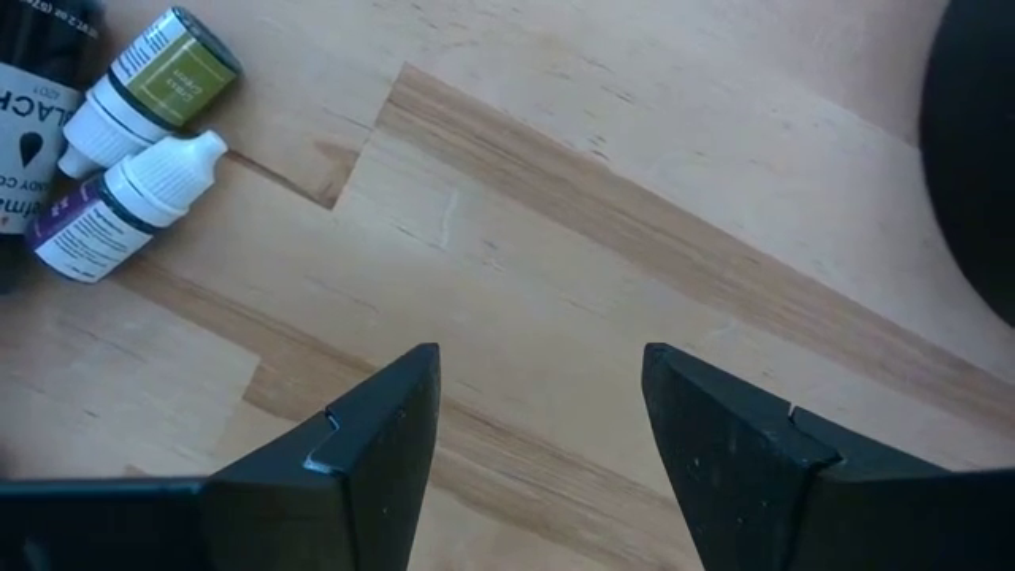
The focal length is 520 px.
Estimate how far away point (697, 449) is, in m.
0.08
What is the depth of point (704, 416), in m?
0.08
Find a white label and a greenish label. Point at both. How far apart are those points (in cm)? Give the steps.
White label: at (97, 240), depth ≈ 12.0 cm
Greenish label: at (178, 84), depth ≈ 12.0 cm
Gap across the image ≈ 4.1 cm
Depth gap = 12.0 − 12.0 = 0.0 cm
Distance = √(gap across the image² + depth gap²) = √(4.1² + 0.0²) = 4.1 cm
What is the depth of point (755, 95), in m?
0.14
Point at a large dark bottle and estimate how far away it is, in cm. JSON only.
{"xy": [48, 29], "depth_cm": 11.2}
